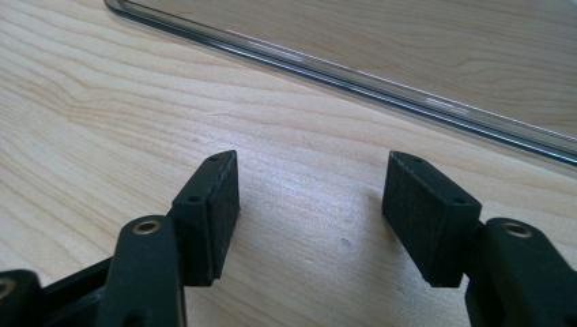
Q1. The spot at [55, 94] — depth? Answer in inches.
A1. 5.3 in.

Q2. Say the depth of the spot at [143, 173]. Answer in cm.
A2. 11.3 cm.

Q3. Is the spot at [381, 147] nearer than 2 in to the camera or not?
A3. No.

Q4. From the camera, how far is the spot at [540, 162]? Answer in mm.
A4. 115 mm.

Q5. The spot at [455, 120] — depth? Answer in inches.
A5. 4.9 in.

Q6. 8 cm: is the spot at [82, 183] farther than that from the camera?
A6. Yes.

